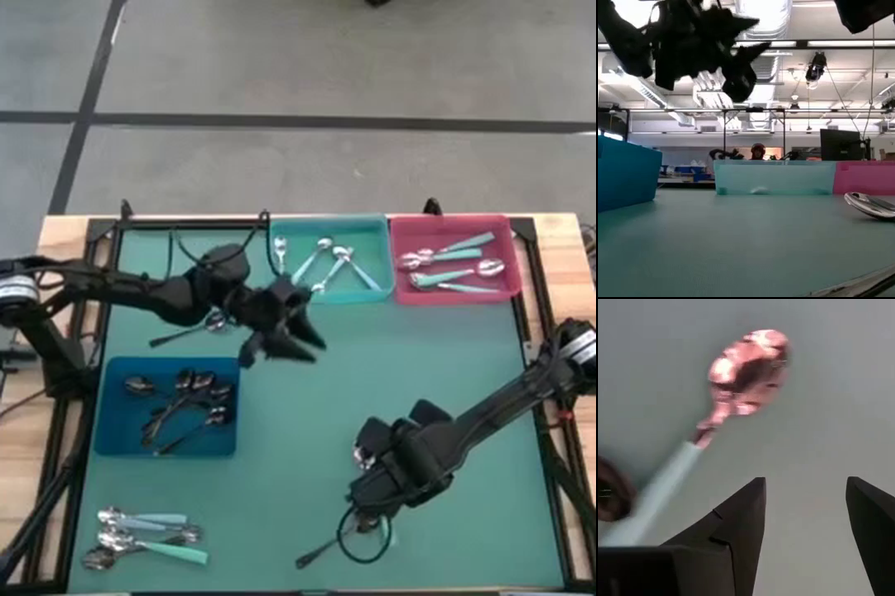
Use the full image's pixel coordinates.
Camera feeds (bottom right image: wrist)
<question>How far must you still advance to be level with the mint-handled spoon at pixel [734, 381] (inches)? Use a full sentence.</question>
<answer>The axial distance from the jaws to the mint-handled spoon at pixel [734, 381] is 2.7 in.</answer>
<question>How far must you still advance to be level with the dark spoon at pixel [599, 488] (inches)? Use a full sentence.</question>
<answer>The axial distance from the jaws to the dark spoon at pixel [599, 488] is 2.0 in.</answer>
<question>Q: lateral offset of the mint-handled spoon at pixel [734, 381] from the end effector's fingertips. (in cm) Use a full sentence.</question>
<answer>Taken left-right from the claw, the mint-handled spoon at pixel [734, 381] is located 4.2 cm to the left.</answer>
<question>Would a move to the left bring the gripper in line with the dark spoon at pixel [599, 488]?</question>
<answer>yes</answer>
